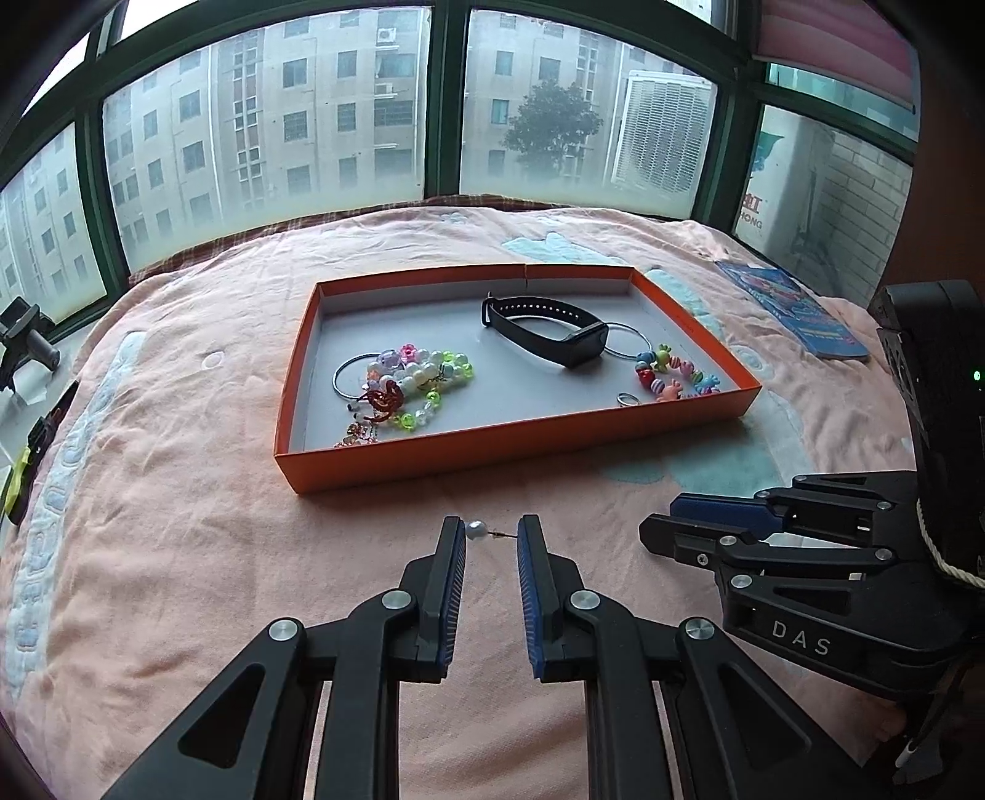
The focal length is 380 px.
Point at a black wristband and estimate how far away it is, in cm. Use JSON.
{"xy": [583, 345], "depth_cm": 24.7}
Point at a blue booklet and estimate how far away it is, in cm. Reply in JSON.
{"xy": [774, 290], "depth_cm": 43.1}
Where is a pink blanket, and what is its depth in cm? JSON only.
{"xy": [176, 540], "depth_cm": 14.1}
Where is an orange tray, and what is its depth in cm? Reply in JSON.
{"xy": [415, 454], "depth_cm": 17.0}
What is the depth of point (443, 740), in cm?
10.1
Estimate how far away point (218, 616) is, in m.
0.120
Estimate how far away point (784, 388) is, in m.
0.269
